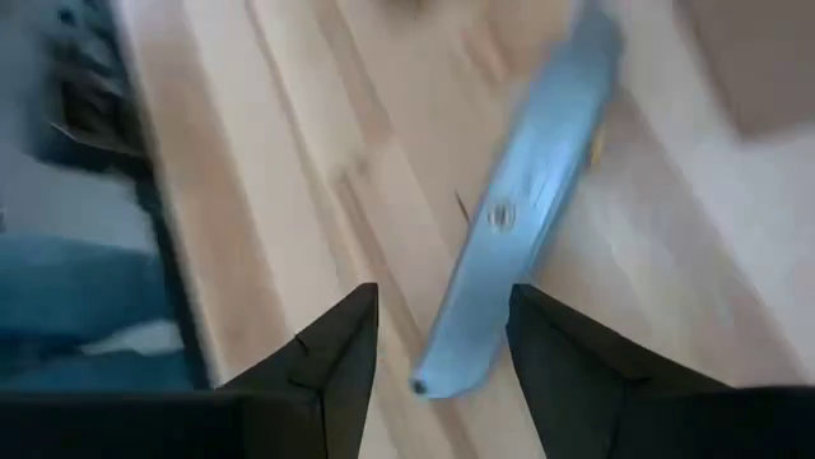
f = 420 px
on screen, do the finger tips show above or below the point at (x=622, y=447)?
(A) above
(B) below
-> A
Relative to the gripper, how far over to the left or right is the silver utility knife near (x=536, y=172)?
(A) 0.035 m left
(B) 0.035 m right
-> B
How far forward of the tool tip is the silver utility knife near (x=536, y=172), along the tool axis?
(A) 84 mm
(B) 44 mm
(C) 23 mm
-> B
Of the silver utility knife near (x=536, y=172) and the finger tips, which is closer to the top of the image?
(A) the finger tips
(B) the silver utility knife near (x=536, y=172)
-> B
